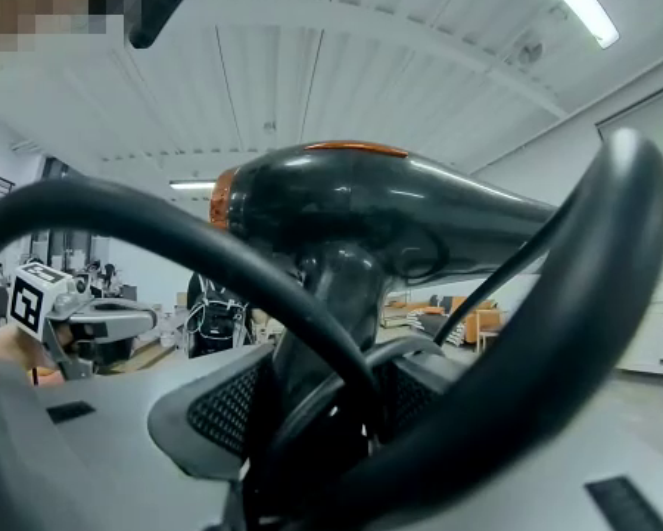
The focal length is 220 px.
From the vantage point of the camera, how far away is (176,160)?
2439mm

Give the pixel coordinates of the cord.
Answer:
(563,310)

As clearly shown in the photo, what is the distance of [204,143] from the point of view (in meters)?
2.230

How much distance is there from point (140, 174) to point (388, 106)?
3633 millimetres

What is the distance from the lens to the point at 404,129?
226.2cm

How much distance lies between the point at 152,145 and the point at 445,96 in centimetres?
335.1

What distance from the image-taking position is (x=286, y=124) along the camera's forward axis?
2.087 meters

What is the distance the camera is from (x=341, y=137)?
240.7cm

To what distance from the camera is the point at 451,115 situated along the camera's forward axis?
1966 millimetres

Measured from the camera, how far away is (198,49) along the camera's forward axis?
1004 millimetres

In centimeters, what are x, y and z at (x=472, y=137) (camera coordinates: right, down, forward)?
(188.6, -164.4, 237.7)

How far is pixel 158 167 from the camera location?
2527 mm

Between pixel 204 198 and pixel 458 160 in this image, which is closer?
pixel 458 160

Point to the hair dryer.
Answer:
(370, 201)

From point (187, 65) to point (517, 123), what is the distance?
353.4 cm

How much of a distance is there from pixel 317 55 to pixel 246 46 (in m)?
0.527

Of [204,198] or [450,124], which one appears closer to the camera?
[450,124]

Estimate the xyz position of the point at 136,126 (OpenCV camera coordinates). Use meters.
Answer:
(-2.095, -1.423, 1.621)

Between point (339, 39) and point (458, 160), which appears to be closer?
point (339, 39)
